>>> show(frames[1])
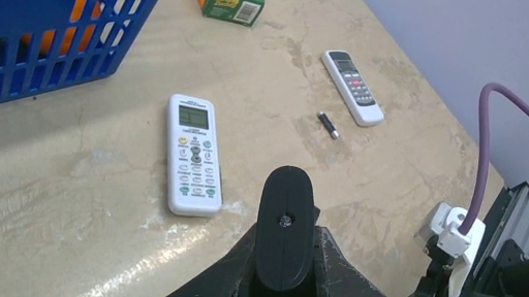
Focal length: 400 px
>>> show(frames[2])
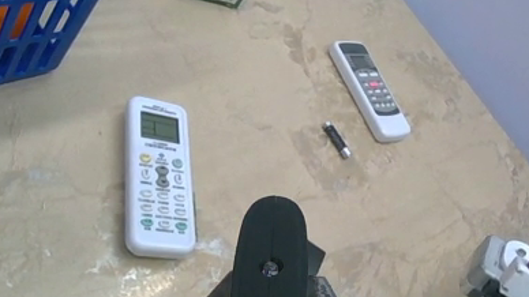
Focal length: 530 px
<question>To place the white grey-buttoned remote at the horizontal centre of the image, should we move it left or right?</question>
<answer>right</answer>
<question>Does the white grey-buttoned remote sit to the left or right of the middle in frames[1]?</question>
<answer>right</answer>
